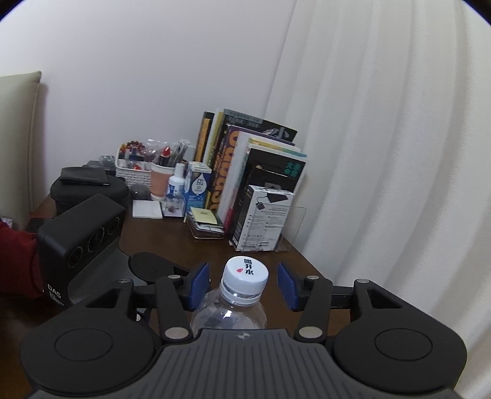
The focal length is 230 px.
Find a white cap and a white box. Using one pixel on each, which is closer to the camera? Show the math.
White cap: pixel (244, 279), depth ≈ 13.4 cm
White box: pixel (263, 215), depth ≈ 47.8 cm
Depths: 13.4 < 47.8
Answer: white cap
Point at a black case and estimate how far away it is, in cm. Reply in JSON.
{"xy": [67, 195], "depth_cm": 40.3}
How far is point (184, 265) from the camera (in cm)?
41.3
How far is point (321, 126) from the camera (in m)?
0.56
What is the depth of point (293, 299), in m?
0.09
